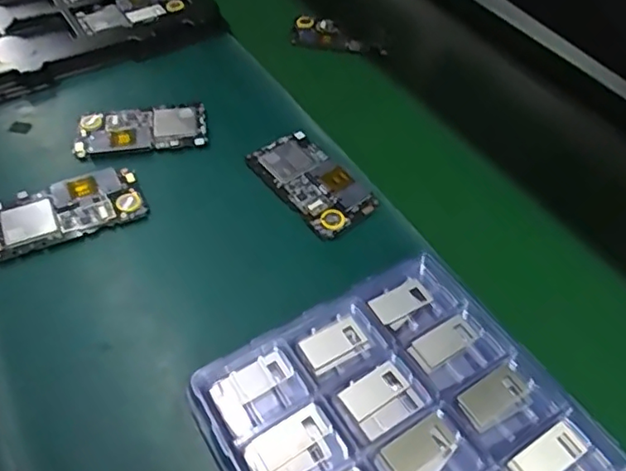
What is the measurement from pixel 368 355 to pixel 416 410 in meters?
0.049

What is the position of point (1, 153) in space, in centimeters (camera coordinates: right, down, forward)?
(-29.6, -7.8, 54.3)

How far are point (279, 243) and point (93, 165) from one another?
19.8 cm

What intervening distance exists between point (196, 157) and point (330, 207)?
14.4 cm

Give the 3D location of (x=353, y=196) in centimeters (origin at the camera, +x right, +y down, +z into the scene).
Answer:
(3.7, -3.5, 51.2)

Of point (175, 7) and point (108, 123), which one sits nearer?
point (108, 123)

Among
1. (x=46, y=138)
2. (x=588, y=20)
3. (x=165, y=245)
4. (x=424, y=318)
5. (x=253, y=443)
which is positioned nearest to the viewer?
(x=253, y=443)

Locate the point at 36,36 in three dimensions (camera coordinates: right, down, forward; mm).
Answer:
(-323, -231, 666)

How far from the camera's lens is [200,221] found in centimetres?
49.9

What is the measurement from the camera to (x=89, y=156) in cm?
54.4

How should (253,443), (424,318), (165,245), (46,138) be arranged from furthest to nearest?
(46,138) → (165,245) → (424,318) → (253,443)

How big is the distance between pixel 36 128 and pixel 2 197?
10.4cm

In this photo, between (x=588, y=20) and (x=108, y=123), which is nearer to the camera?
(x=108, y=123)

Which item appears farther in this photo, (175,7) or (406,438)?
(175,7)

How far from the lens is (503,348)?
0.394 metres

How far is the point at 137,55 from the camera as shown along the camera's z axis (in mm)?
646

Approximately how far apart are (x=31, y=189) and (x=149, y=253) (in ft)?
0.430

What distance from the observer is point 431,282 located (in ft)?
1.430

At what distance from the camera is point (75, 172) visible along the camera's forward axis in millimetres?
530

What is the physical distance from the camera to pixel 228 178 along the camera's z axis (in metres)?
0.531

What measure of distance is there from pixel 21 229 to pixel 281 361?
0.254 meters

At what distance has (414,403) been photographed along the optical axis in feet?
1.214

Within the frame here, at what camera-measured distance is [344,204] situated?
50.9cm
